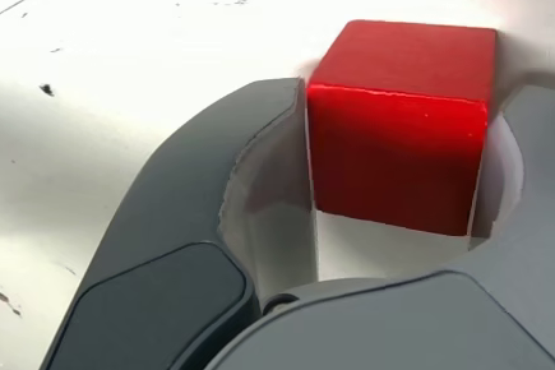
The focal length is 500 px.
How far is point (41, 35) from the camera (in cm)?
19.0
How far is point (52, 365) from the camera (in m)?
0.063
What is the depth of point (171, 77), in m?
0.180
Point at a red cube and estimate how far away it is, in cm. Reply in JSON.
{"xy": [398, 93], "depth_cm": 10.7}
